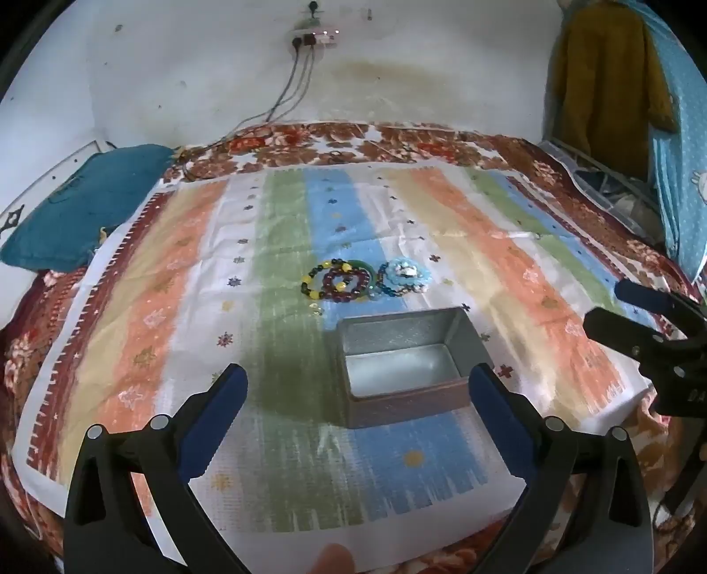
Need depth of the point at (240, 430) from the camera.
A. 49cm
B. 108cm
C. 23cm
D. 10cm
C
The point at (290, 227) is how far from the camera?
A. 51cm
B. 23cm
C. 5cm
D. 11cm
A
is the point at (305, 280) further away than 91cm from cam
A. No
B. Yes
A
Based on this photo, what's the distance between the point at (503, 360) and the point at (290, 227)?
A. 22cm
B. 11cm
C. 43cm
C
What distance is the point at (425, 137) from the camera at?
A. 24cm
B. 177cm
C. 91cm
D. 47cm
C
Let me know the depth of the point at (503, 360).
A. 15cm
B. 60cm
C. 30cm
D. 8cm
C
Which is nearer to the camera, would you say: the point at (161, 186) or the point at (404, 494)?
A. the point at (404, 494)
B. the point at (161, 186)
A
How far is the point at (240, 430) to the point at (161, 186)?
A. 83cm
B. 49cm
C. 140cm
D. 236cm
A
